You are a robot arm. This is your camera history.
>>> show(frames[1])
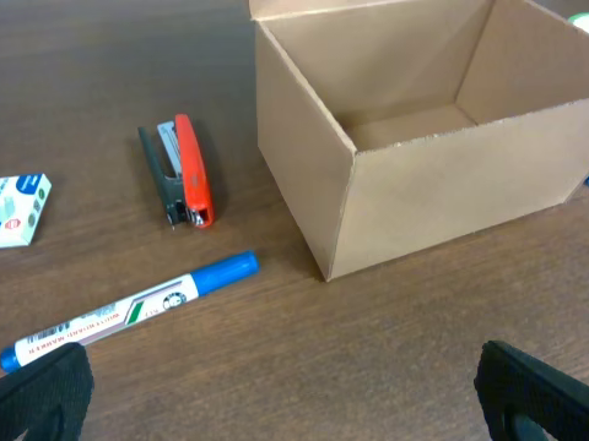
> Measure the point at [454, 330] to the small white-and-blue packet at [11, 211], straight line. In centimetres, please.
28.0 centimetres.
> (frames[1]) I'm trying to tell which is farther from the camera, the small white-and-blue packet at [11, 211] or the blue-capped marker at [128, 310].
The small white-and-blue packet.
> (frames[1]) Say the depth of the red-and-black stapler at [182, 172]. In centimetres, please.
26.9 centimetres.
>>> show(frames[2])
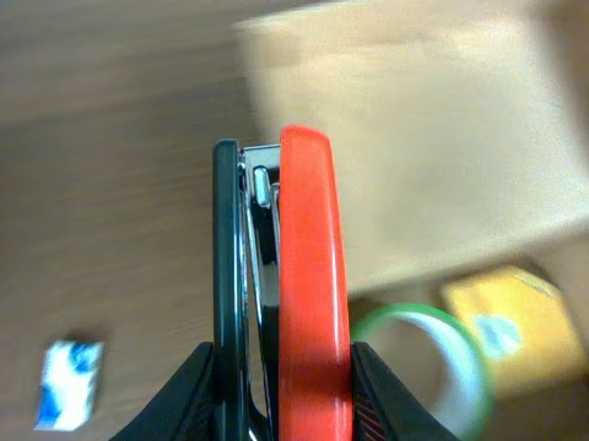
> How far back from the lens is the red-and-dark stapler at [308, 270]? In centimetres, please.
8.3 centimetres.
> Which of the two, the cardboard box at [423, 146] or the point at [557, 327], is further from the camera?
The point at [557, 327].
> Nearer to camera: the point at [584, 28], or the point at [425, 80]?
The point at [425, 80].
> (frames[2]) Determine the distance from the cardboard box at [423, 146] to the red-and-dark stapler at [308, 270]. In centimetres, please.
17.0 centimetres.
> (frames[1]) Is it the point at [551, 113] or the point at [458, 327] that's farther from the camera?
The point at [458, 327].
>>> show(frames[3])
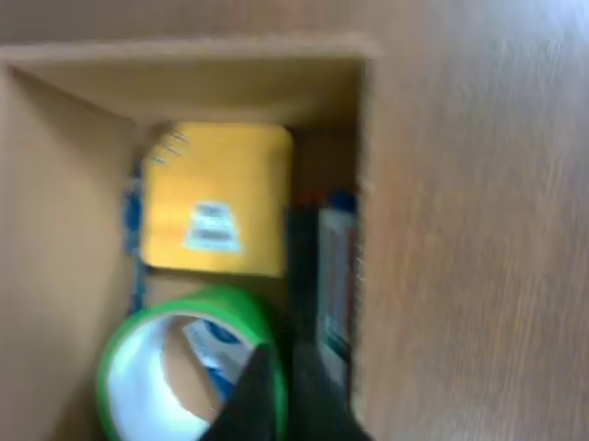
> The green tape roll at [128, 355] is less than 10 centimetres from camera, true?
No.
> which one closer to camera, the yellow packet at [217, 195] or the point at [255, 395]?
The point at [255, 395].
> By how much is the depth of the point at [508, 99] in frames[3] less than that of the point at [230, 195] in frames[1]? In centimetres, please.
7.9 centimetres.
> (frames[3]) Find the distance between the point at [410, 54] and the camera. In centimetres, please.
21.3 centimetres.
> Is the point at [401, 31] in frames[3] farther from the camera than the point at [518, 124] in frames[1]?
Yes.
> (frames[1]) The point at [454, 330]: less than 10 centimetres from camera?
No.
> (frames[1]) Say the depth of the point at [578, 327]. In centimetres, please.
23.2 centimetres.
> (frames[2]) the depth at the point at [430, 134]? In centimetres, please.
23.0 centimetres.
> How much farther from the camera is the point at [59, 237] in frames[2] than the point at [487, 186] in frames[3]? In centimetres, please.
11.2 centimetres.
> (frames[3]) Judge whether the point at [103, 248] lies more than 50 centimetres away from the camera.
No.
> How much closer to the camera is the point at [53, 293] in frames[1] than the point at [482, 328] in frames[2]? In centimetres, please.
5.8 centimetres.
